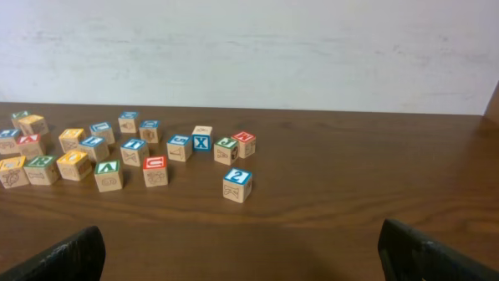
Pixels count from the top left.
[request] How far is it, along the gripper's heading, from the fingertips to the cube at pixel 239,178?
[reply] 22.8cm
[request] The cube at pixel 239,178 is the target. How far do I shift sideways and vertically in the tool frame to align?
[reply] 0.4cm to the right, then 10.7cm down
